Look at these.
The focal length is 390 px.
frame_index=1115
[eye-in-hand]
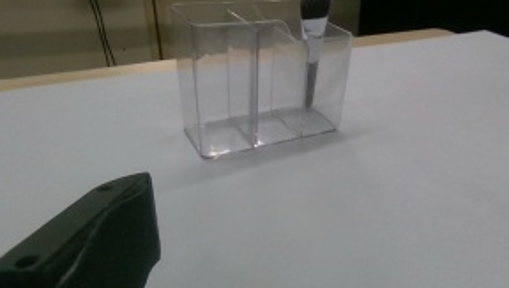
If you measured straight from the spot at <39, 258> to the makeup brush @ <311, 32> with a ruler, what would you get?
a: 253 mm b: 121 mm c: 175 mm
a

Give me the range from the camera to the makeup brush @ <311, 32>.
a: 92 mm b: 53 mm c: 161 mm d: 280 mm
d

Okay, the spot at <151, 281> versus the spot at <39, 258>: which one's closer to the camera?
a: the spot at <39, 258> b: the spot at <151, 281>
a

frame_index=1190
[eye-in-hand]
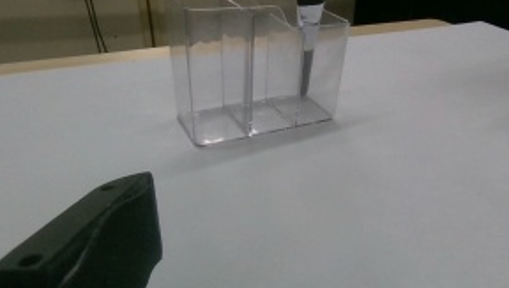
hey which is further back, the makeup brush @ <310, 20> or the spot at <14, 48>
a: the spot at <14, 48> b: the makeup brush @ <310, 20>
a

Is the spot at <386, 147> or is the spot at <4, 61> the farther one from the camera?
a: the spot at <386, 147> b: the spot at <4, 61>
b

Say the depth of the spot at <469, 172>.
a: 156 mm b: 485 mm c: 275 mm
c

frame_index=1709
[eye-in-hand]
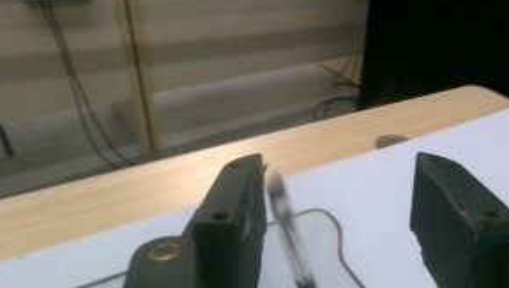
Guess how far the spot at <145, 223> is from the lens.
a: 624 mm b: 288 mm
b

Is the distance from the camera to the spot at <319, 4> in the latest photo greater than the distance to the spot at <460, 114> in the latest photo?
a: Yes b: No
a

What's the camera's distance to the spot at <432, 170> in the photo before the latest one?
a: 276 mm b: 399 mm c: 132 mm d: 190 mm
a

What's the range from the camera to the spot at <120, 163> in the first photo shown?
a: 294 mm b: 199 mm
a

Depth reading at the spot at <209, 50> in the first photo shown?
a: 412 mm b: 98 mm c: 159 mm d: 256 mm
d

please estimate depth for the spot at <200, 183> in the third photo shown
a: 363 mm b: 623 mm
a

